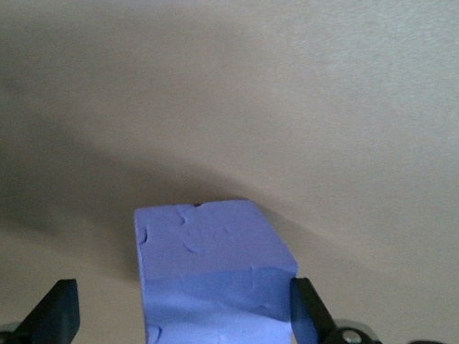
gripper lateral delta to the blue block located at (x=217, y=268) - 1.4 centimeters to the right.
